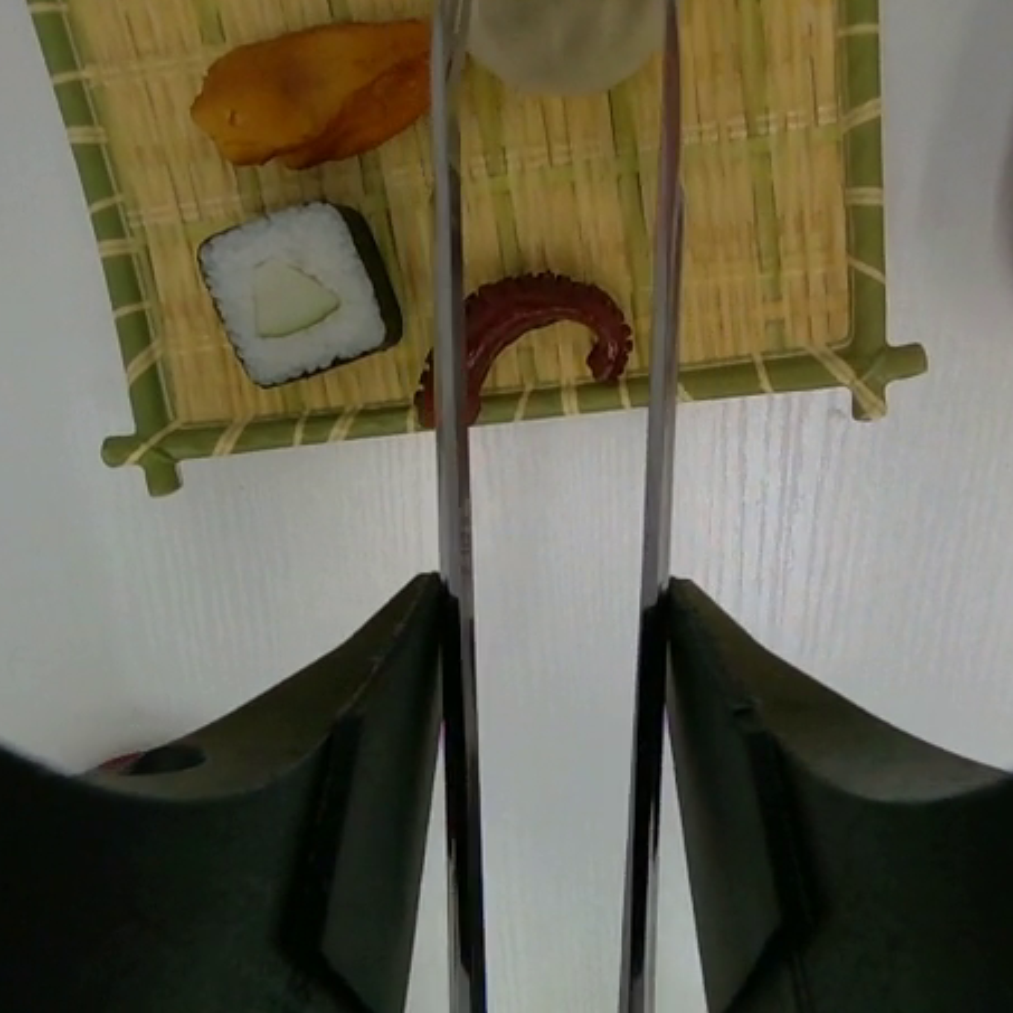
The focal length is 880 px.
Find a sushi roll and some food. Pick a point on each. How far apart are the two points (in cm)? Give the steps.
Sushi roll: pixel (296, 280), depth ≈ 22.1 cm
Food: pixel (316, 95), depth ≈ 21.5 cm
Difference in the image plane ≈ 4.5 cm
Depth difference = 22.1 - 21.5 = 0.6 cm
Straight-line distance = sqrt(difference in the image plane^2 + depth difference^2) = sqrt(4.5^2 + 0.6^2) = 4.5 cm
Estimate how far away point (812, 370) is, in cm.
22.5
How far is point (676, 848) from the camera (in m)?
0.307
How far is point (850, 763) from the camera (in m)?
0.073
